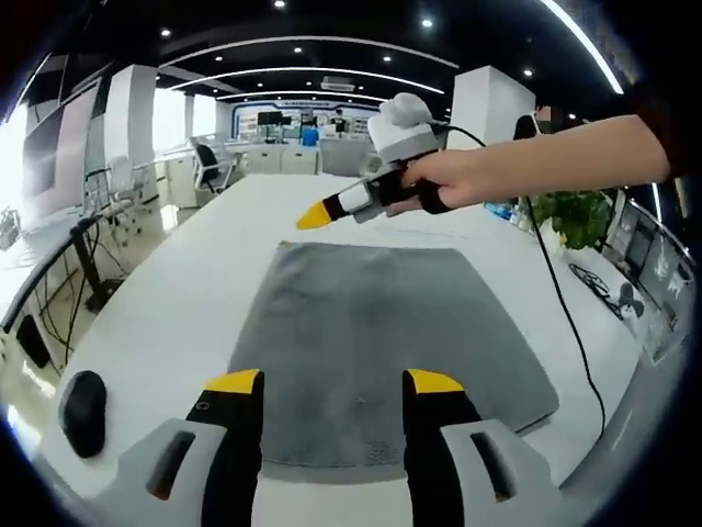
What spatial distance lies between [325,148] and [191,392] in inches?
95.36

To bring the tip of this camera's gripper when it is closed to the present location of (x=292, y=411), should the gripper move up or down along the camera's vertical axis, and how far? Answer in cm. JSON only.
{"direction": "down", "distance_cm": 6.9}

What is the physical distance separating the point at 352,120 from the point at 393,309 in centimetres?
638.5

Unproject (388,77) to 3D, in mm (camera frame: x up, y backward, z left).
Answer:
(4255, -3842, -1028)

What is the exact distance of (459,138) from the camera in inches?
117.40

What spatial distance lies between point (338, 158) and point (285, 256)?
219.6 centimetres

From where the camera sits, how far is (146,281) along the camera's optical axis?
0.27 metres

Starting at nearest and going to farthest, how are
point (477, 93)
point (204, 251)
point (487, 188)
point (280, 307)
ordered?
point (487, 188), point (280, 307), point (204, 251), point (477, 93)

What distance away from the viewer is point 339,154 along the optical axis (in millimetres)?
2254

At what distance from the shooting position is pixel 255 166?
2432 millimetres

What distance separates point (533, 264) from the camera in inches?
19.05

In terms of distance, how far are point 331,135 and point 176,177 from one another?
7.435 ft

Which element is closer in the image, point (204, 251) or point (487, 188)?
point (487, 188)

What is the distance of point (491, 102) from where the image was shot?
2157 mm

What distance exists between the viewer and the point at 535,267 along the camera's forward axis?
46.6cm

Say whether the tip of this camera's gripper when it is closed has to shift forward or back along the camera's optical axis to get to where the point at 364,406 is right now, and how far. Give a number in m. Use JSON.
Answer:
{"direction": "forward", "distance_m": 0.051}

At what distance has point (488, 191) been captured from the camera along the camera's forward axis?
0.582 feet

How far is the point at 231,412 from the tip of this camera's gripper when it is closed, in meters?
0.07

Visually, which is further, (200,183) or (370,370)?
(200,183)

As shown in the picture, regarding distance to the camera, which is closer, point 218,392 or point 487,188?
point 218,392

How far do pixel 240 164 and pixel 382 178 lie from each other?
2.84 metres

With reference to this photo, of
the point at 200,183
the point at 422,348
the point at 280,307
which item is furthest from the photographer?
the point at 200,183

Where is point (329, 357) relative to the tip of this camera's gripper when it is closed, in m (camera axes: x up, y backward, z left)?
(-0.038, -0.095, 0.011)

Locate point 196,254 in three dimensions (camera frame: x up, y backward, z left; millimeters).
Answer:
(24, -355, 258)

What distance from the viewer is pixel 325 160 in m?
2.20

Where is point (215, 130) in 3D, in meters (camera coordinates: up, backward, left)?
(3.893, -5.017, 3.600)

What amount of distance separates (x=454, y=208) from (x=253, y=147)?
2830 millimetres
